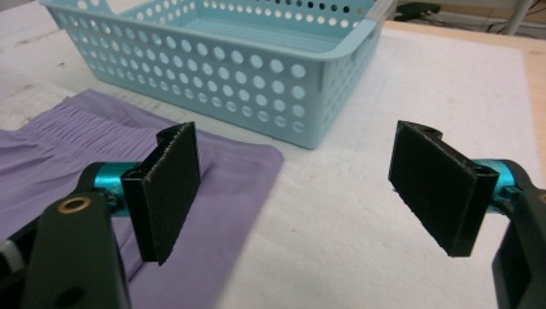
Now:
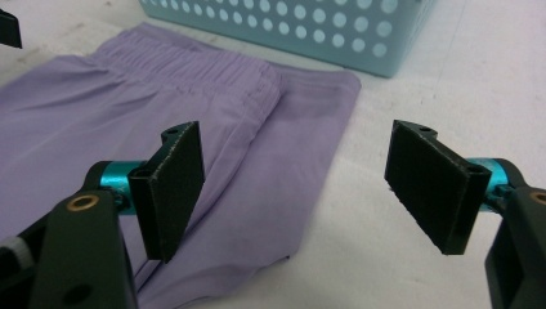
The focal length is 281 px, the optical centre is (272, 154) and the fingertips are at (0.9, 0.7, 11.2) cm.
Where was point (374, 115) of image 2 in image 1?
[292, 188]
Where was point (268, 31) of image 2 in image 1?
[204, 101]
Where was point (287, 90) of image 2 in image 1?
[214, 163]
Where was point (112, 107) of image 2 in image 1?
[33, 185]
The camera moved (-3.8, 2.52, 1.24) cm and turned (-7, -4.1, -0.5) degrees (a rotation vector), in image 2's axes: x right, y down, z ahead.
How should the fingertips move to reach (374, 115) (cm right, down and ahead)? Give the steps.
Match in image 1: (292, 188)
Lens distortion: small
Without the rotation = (292, 188) rotated by (7, 4.1, 0.5) degrees = (312, 154)
Parallax in x = 312 − 374 = -62 px
Pixels from centre = 312 − 272 = 40 px
Depth = (focal length × move right − pixels from centre × move ahead) ÷ parallax = (281 × (-3.8) − 40 × 1.24) ÷ (-62) = (-1067.8 − 49.6) ÷ (-62) = -1117.4 ÷ (-62) = 18.0 cm
Right of the camera = (x − centre x) × depth ÷ focal length = (374 − 272) × 18.0 ÷ 281 = 6.5 cm
Down from the camera = (y − centre y) × depth ÷ focal length = (115 − 154) × 18.0 ÷ 281 = -2.5 cm
From the fingertips = (right, down, depth) − fingertips = (6.5, -2.5, 18.0) − (0.9, 0.7, 11.2) = (5.6, -3.2, 6.8) cm
Between the fingers? no
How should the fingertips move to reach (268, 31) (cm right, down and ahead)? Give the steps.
Match in image 1: (204, 101)
Lens distortion: small
Without the rotation = (204, 101) rotated by (7, 4.1, 0.5) degrees = (224, 65)
Parallax in x = 224 − 268 = -44 px
Pixels from centre = 224 − 272 = -48 px
Depth = (focal length × move right − pixels from centre × move ahead) ÷ parallax = (281 × (-3.8) − (-48) × 1.24) ÷ (-44) = (-1067.8 − (-59.52)) ÷ (-44) = -1008.28 ÷ (-44) = 22.9 cm
Right of the camera = (x − centre x) × depth ÷ focal length = (268 − 272) × 22.9 ÷ 281 = -0.3 cm
Down from the camera = (y − centre y) × depth ÷ focal length = (31 − 154) × 22.9 ÷ 281 = -10.0 cm
From the fingertips = (right, down, depth) − fingertips = (-0.3, -10.0, 22.9) − (0.9, 0.7, 11.2) = (-1.2, -10.7, 11.7) cm
Between the fingers? no
